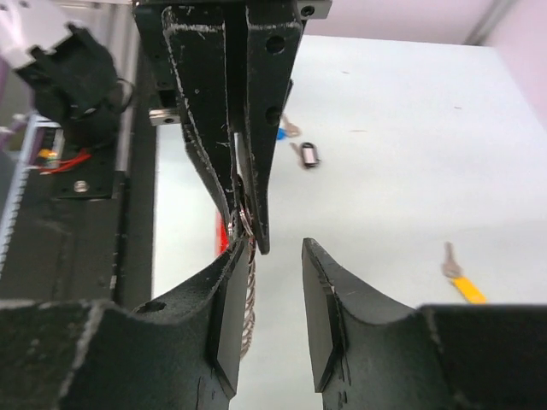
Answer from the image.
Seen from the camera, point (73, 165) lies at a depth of seventeen inches.
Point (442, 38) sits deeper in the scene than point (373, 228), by eleven inches.
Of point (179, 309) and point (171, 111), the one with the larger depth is point (171, 111).
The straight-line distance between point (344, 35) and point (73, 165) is twenty-three inches.
